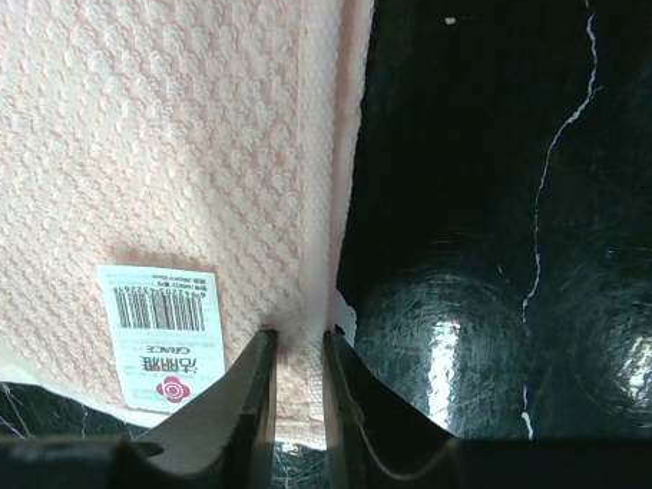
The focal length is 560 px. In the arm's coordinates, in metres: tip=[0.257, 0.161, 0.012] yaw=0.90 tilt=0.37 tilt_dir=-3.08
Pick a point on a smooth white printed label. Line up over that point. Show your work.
Smooth white printed label: at (164, 310)
Where the gripper would land: (298, 346)
Gap right in the picture ≈ -0.035 m
Gap up in the picture ≈ 0.008 m
Picture right, in the arm's axes = (cos(yaw), sin(yaw)) = (cos(0.90), sin(0.90)) = (0.622, 0.783)
Picture up, in the arm's axes = (-sin(yaw), cos(yaw)) = (-0.783, 0.622)
Move = gap right × picture right + gap up × picture up = -0.035 × (0.622, 0.783) + 0.008 × (-0.783, 0.622) = (-0.028, -0.022) m
New position = tip + move = (0.257, 0.161) + (-0.028, -0.022) = (0.229, 0.139) m
Distance to move = √((-0.028)² + (-0.022)²) = 0.036 m
Lined up before the move (within 0.02 m)? 0.036 ≥ 0.02, so no
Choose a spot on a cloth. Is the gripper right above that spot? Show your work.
Cloth: at (75, 98)
Where the gripper would land: (298, 346)
Gap right in the picture ≈ -0.048 m
Gap up in the picture ≈ 0.063 m
Picture right, in the arm's axes = (cos(yaw), sin(yaw)) = (cos(0.90), sin(0.90)) = (0.622, 0.783)
Picture up, in the arm's axes = (-sin(yaw), cos(yaw)) = (-0.783, 0.622)
Move = gap right × picture right + gap up × picture up = -0.048 × (0.622, 0.783) + 0.063 × (-0.783, 0.622) = (-0.079, 0.002) m
New position = tip + move = (0.257, 0.161) + (-0.079, 0.002) = (0.178, 0.163) m
Distance to move = √((-0.079)² + 0.002²) = 0.079 m
Lined up (within 0.02 m)? 0.079 ≥ 0.02, so no
